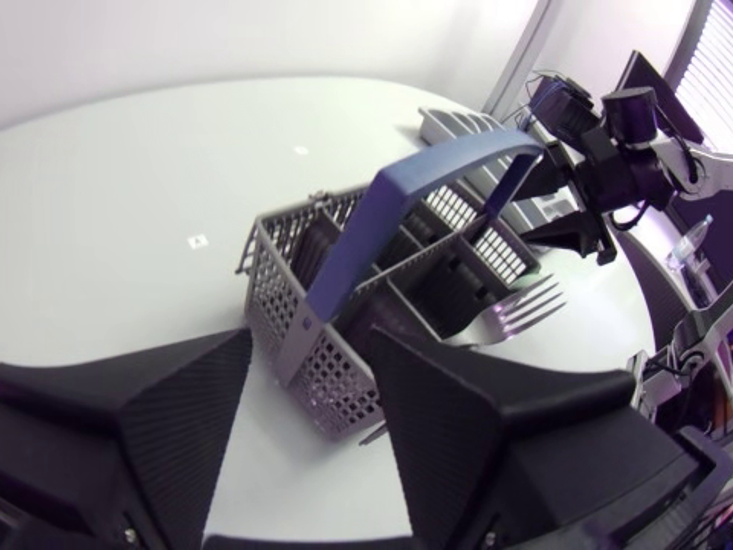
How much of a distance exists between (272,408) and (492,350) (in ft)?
0.837

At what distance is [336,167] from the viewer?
0.483m

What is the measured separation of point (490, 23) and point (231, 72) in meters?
0.978

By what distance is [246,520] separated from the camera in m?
0.193

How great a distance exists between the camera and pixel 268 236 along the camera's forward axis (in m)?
0.213

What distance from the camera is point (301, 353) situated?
8.66 inches

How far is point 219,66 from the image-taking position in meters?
0.533

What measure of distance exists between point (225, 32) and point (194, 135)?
254 millimetres

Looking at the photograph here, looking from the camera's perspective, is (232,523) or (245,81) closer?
(232,523)

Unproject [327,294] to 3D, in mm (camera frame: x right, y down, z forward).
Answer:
(-20, 10, 180)

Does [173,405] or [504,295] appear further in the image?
[504,295]

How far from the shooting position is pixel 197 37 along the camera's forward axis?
452 millimetres

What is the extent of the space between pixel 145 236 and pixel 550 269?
23.50 inches

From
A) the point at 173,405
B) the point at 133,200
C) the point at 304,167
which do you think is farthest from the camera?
the point at 304,167

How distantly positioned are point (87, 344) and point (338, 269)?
0.225m

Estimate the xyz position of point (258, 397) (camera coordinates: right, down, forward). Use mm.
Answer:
(-82, 100, 254)

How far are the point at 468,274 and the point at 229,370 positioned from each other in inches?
10.29

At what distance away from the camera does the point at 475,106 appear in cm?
135.1

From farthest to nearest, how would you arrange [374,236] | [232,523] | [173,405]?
[232,523], [374,236], [173,405]

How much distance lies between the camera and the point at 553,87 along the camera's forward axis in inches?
45.64

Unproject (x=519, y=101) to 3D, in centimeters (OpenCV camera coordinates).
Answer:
(76.6, -79.5, 139.2)

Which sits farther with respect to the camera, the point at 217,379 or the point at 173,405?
the point at 217,379

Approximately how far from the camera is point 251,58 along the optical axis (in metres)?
0.567
